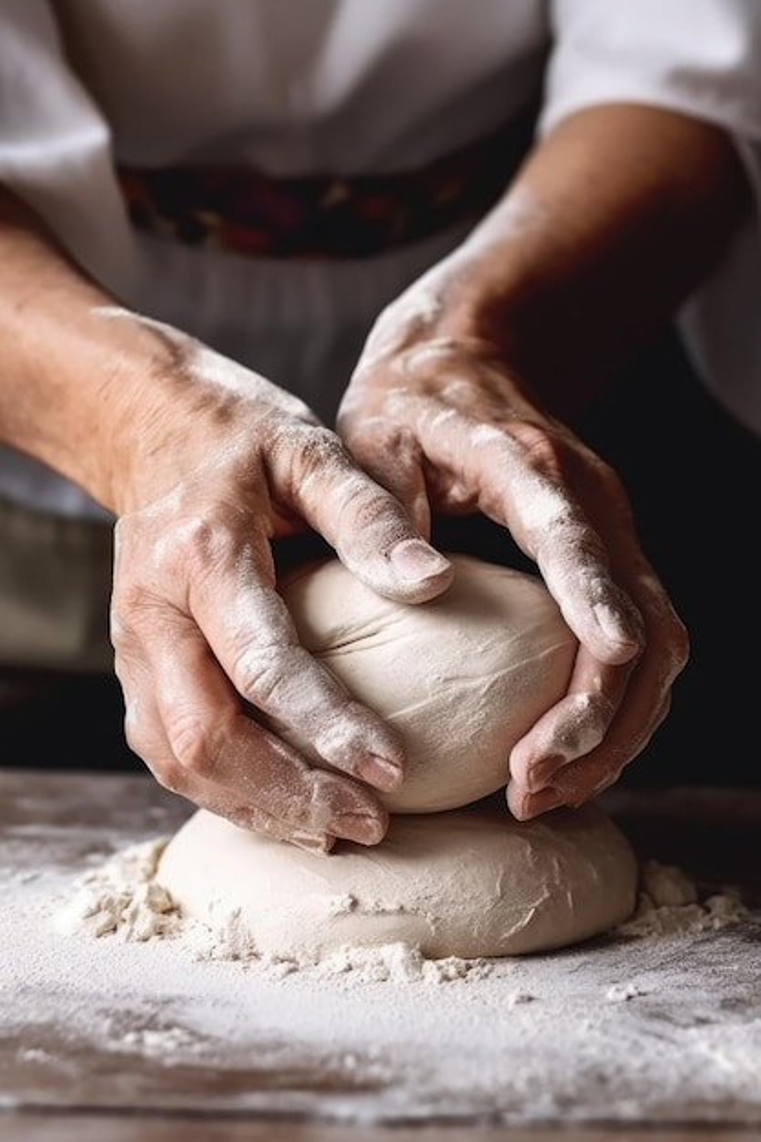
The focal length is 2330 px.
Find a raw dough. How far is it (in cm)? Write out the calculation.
Location: (409, 885)
Edges: (168, 889), (635, 878)
Span in the image = √((635 - 168)² + (889 - 878)²) = 467 px
True span ≈ 17.5 cm
Distance from the camera = focal length · true span / span in the image = 2330 · 17.5 / 467 = 87.3 cm
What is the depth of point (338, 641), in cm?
87.0
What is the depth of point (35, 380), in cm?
96.6
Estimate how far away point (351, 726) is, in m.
0.828
